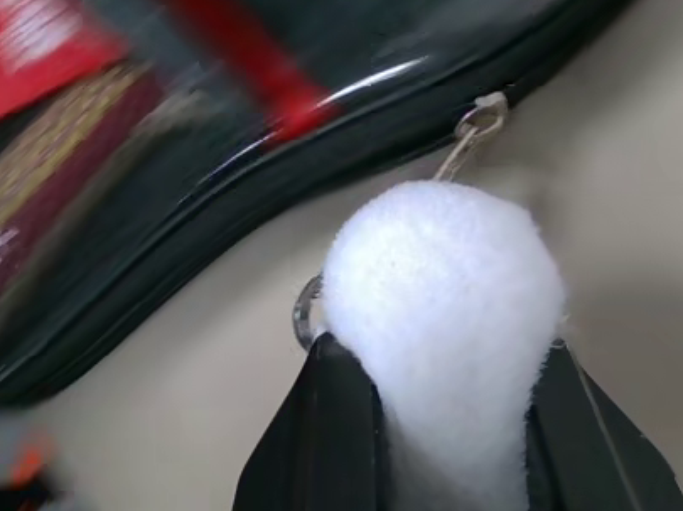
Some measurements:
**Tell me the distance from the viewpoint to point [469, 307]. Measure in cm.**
6.8 cm

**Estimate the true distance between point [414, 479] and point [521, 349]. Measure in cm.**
1.7 cm

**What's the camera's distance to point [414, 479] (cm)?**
6.6 cm

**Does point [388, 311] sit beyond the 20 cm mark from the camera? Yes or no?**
no

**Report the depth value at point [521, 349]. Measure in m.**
0.068 m

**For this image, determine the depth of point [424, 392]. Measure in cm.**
6.6 cm

